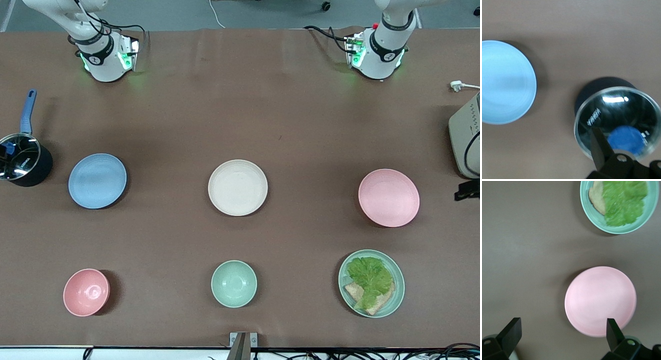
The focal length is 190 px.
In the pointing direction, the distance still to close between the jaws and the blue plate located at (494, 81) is 11.2in.
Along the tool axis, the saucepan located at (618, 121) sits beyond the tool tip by 7.2in.
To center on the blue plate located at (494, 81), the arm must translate left.
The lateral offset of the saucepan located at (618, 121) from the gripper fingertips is 5.8in to the right.
